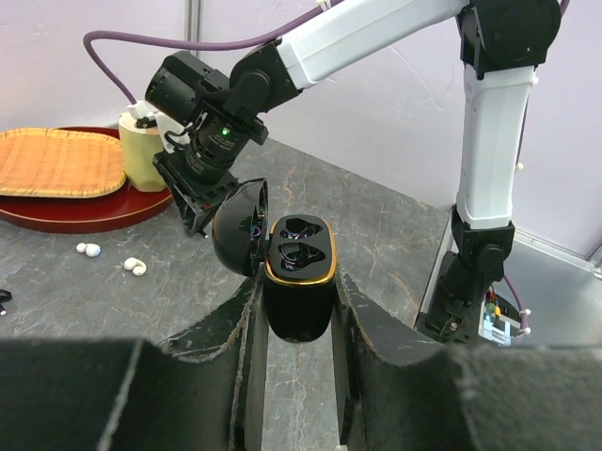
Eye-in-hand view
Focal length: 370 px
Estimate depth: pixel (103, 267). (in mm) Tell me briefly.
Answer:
In this image, the depth of pixel (103, 267) is roughly 467 mm.
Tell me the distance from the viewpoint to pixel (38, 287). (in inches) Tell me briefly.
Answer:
Relative to the camera, pixel (38, 287) sits at a depth of 16.7 in.
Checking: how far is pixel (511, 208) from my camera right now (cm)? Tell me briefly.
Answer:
Measured from the camera, pixel (511, 208) is 44.7 cm away.
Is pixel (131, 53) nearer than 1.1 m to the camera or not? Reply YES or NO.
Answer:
YES
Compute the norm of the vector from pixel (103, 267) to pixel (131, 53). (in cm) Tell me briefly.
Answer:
A string stretched from pixel (103, 267) to pixel (131, 53) would measure 54.2 cm.
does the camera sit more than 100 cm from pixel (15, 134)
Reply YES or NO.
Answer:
NO
